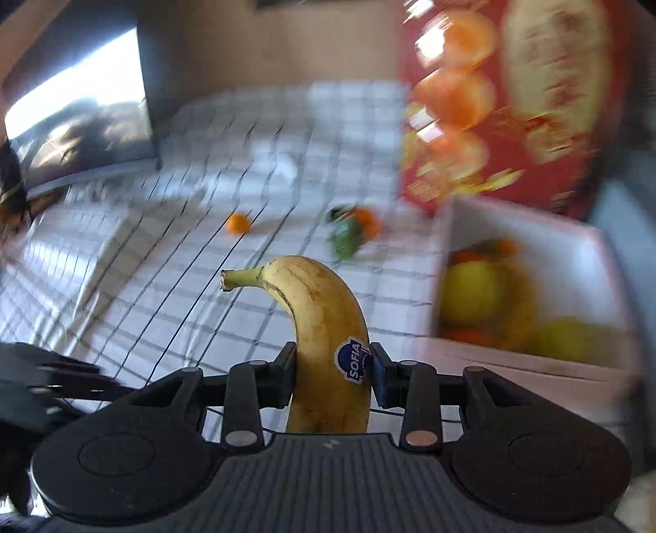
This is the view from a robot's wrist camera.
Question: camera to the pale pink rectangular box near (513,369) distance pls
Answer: roughly 19 centimeters

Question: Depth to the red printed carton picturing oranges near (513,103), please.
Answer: roughly 24 centimeters

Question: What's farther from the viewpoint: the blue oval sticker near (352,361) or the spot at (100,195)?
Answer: the spot at (100,195)

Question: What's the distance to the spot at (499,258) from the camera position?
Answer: roughly 28 centimeters

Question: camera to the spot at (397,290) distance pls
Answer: roughly 31 centimeters

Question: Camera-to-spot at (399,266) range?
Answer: roughly 34 centimeters

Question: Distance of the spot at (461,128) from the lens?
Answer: roughly 29 centimeters

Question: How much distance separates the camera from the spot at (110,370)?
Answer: roughly 27 centimeters

